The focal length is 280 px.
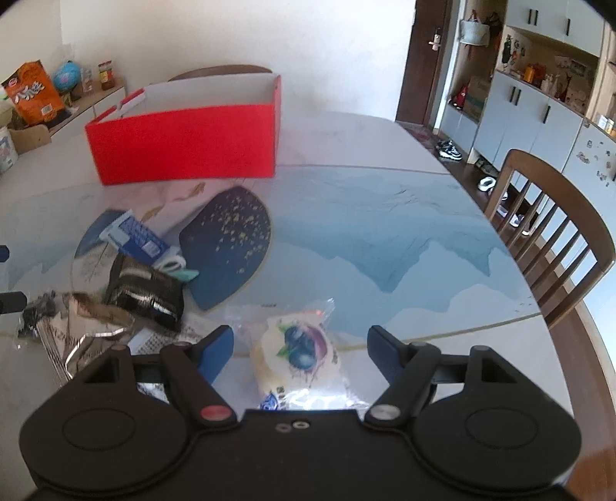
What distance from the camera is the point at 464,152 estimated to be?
2.258 m

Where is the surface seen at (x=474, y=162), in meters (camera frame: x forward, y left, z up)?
(2.227, -1.627, 0.947)

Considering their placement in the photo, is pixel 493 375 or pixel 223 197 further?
pixel 223 197

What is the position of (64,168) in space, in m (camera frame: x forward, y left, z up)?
(0.414, 0.486, 0.194)

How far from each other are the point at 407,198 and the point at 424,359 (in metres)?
0.327

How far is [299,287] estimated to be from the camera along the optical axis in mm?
255

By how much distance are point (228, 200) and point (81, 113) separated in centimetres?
86.7

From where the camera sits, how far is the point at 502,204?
1.793 m

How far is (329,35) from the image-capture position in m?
0.915

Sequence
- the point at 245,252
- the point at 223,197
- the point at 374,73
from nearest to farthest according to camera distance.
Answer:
the point at 245,252 → the point at 223,197 → the point at 374,73

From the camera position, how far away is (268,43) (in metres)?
0.929

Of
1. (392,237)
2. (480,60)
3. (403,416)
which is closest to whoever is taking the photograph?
(403,416)

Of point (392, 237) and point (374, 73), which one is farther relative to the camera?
point (374, 73)

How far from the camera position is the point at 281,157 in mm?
421

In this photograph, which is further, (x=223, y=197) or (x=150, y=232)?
(x=223, y=197)

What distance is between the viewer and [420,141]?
2.409m

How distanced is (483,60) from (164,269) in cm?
307.1

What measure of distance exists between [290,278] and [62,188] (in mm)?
448

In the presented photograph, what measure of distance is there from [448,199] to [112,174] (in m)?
0.506

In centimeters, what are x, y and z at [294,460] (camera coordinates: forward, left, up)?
(4.4, 0.1, -3.7)

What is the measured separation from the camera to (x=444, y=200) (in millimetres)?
376

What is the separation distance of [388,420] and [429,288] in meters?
0.233

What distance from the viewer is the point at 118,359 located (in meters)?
0.074
